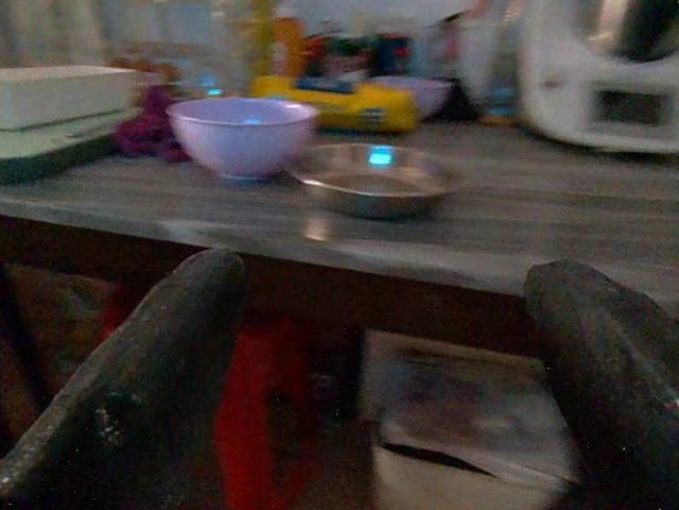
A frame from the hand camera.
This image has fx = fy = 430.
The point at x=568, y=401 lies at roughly 3.1 in from the camera.
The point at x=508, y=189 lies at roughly 16.0 in from the camera.
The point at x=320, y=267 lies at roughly 12.3 in from the camera.
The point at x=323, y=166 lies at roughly 16.3 in from the camera.
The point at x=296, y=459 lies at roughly 33.8 in from the camera.
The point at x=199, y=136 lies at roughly 15.2 in from the camera.
